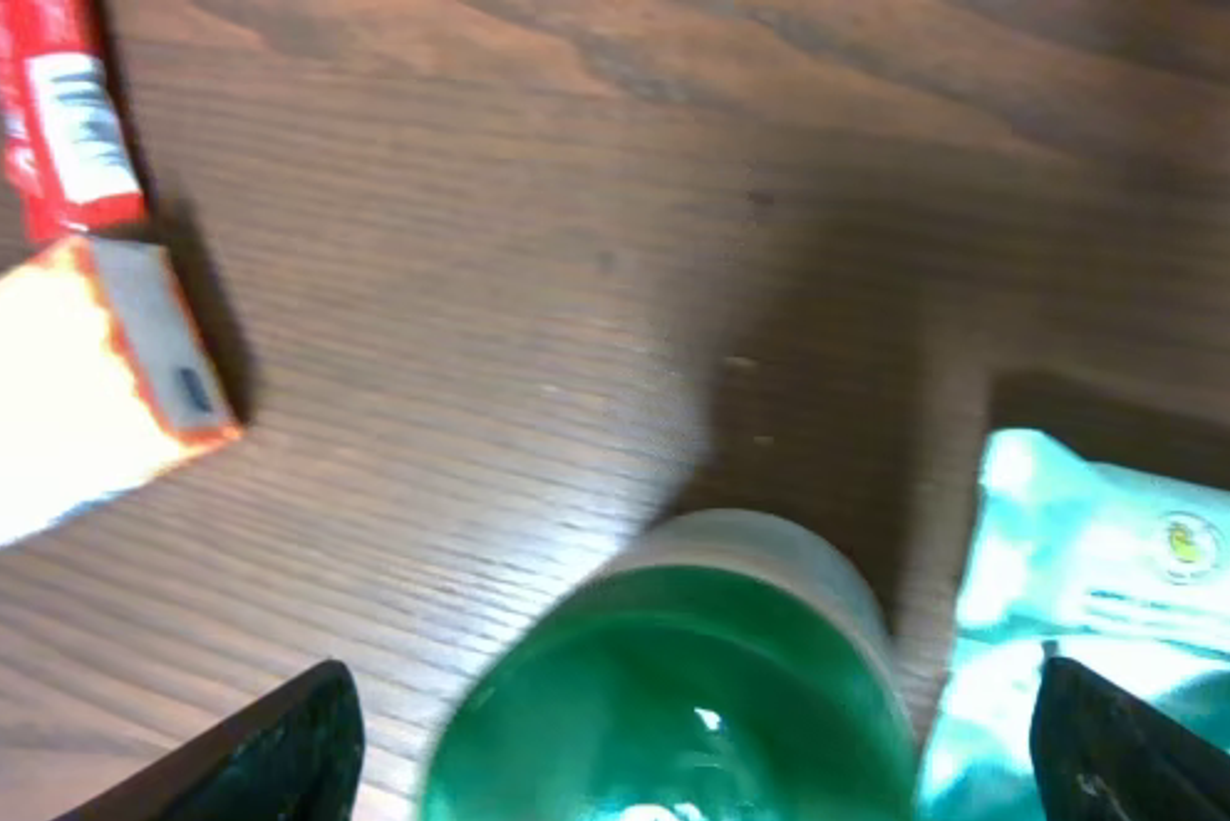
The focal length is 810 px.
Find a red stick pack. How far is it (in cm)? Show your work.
Pixel: (68, 164)
Edge pixels: (5, 126), (107, 97)
Span in pixels = √((107 − 5)² + (126 − 97)²) = 106 px
True span ≈ 2.7 cm
Depth = focal length × true span ÷ span in pixels = 810 × 2.7 ÷ 106 = 20.6 cm
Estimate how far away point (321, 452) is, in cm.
19.8
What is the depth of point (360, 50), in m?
0.190
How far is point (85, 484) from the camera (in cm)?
18.1
